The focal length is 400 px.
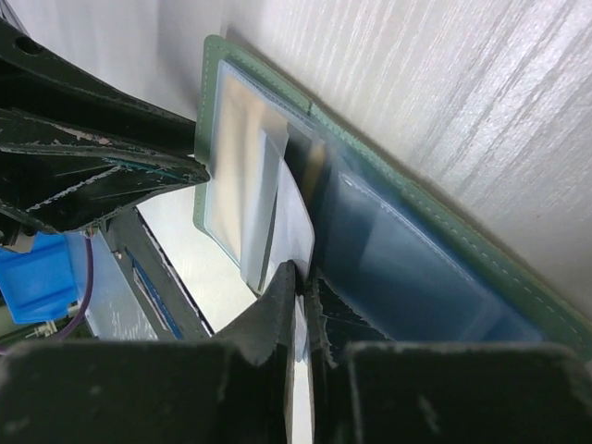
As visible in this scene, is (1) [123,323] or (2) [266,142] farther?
(1) [123,323]

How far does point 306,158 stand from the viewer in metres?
0.136

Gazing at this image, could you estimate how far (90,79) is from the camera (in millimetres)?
168

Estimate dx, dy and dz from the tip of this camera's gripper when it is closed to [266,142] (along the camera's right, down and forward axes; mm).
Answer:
(-13, -46, -2)

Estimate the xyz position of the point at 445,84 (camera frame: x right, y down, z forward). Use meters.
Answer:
(0.036, -0.034, 0.096)

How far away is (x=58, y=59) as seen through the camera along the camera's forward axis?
16.5cm

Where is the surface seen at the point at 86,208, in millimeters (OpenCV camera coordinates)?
(-100, -6, 193)

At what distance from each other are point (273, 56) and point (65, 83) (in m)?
0.086

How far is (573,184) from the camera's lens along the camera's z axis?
0.081 metres

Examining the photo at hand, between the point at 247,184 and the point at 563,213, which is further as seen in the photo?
the point at 247,184

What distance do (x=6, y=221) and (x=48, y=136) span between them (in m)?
0.059

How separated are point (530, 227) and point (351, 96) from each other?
0.062 meters

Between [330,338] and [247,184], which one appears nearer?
[330,338]

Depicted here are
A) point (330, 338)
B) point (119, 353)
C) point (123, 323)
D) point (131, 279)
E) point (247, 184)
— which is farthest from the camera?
point (123, 323)

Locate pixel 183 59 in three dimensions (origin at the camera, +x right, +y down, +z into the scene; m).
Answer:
(-0.054, -0.079, 0.195)

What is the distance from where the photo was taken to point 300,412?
20.4 centimetres

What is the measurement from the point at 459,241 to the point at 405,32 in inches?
2.16

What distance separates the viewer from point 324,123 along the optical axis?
127 millimetres

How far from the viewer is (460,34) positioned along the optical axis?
90 millimetres

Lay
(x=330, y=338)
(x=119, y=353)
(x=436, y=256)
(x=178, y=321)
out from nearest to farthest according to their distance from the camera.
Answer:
(x=119, y=353) < (x=330, y=338) < (x=436, y=256) < (x=178, y=321)

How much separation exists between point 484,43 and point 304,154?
64 millimetres

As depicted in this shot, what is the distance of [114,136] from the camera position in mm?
162

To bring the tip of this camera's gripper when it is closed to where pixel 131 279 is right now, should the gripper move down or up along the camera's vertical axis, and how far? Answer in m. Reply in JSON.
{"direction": "down", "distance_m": 0.040}

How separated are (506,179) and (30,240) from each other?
0.208 m

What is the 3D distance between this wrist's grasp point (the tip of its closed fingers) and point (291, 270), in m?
0.018

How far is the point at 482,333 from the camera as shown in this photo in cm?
10.1

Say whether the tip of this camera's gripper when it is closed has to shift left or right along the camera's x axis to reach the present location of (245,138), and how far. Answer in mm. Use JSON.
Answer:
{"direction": "left", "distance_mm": 22}
